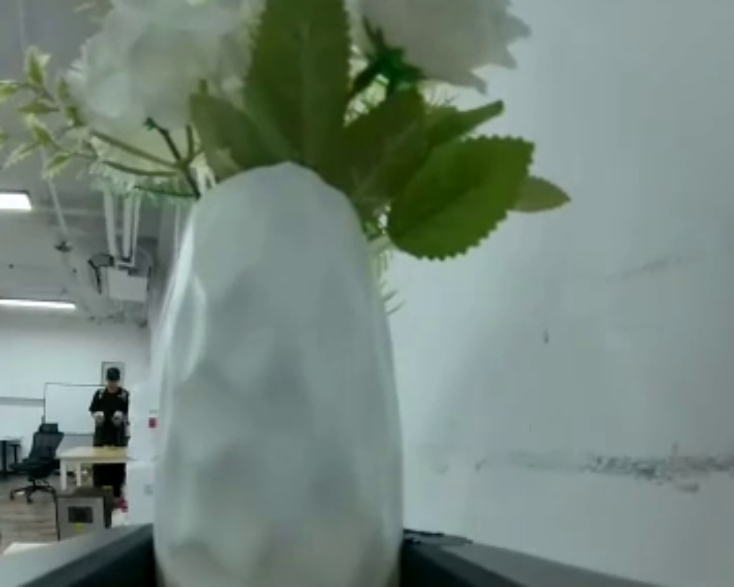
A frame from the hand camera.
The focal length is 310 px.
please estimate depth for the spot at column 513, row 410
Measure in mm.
From the viewpoint of this photo, the spot at column 513, row 410 is 243 mm away.

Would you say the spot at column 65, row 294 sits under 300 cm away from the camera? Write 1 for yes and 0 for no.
0

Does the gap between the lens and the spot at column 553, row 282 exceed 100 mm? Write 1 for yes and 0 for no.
1

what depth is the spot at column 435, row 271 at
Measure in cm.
The spot at column 435, row 271 is at a depth of 33.6 cm.

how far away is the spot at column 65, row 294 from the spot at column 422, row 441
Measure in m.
Going straight from the spot at column 422, row 441 to the spot at column 65, row 294 covers 6.901 m.

